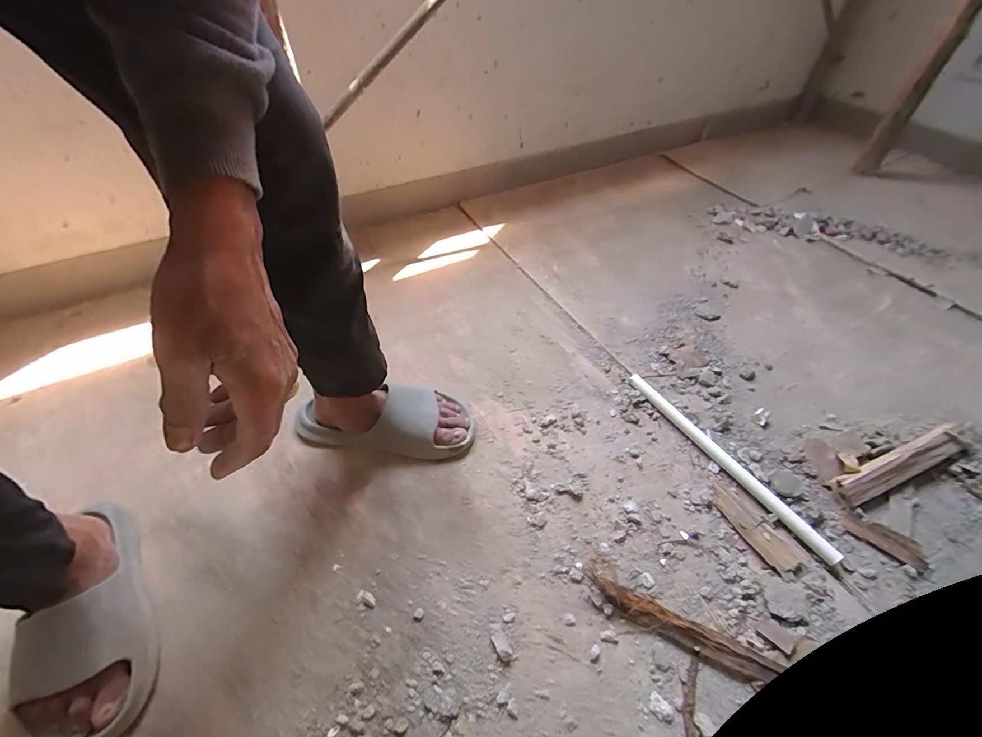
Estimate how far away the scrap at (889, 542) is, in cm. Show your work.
Edge pixels: (840, 518), (927, 562)
Real size: about 12.9 cm
Size in the image = sqrt((927 - 840)^2 + (562 - 518)^2) = 97 px
Focal length: about 410 px
Depth = focal length * real size / size in the image = 410 * 12.9 / 97 = 54.5 cm
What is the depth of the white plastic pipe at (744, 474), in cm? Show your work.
Edge pixels: (632, 375), (839, 563)
Real size: about 42.6 cm
Size in the image = sqrt((839 - 632)^2 + (563 - 375)^2) = 280 px
Depth = focal length * real size / size in the image = 410 * 42.6 / 280 = 62.4 cm
